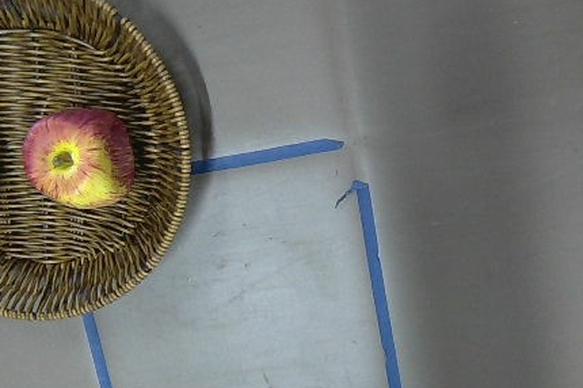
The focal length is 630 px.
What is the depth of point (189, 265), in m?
0.497
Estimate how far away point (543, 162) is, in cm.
46.9
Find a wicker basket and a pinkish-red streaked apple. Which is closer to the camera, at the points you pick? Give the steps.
Wicker basket: pixel (0, 48), depth ≈ 47.0 cm
Pinkish-red streaked apple: pixel (79, 160), depth ≈ 42.6 cm
Comparison: 42.6 < 47.0
Closer to the camera: pinkish-red streaked apple
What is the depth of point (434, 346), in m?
0.501
